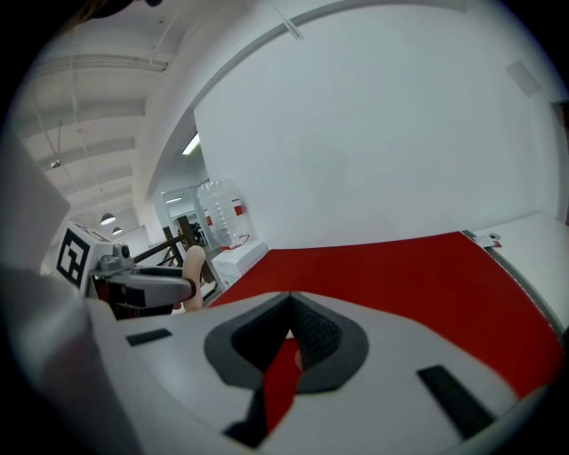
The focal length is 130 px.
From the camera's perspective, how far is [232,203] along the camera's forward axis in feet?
2.497

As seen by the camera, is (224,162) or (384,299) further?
(224,162)

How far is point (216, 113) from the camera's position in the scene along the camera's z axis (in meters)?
0.757

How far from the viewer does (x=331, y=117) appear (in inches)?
20.12

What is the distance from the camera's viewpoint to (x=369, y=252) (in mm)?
562

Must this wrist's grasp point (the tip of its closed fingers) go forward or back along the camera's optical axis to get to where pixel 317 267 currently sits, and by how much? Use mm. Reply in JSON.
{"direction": "forward", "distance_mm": 497}

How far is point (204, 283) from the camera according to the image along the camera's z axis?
1979 mm

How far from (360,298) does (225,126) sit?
47.43 inches

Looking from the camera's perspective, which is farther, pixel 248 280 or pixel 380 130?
pixel 248 280

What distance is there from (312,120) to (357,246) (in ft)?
2.205

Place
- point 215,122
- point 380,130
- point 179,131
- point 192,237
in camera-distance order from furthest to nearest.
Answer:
point 192,237
point 179,131
point 215,122
point 380,130

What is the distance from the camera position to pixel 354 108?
17.80 inches

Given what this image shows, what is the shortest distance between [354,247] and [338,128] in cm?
58.6

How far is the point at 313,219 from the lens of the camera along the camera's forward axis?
729mm

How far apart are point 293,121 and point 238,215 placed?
613 mm

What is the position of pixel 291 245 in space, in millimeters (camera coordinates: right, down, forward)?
(30, 128, 853)

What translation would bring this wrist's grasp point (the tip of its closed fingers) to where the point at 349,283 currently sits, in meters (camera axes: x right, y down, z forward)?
(0.238, 0.160, 0.336)

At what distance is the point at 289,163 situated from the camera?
2.228 ft

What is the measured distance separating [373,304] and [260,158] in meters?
0.860

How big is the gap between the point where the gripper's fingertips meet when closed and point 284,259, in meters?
0.674

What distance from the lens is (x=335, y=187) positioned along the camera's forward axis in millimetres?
622

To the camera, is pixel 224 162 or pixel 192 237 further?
pixel 192 237

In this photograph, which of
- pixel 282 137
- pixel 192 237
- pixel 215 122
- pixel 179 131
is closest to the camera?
pixel 282 137

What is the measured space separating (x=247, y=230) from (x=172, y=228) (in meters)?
3.925

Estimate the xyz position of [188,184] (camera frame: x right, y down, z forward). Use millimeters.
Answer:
(-3273, -1394, 3832)

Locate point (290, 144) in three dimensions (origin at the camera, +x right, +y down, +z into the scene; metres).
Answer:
(0.020, -0.426, 0.639)

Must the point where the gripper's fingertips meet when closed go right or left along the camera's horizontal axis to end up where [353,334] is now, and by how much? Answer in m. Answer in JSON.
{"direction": "right", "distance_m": 0.035}
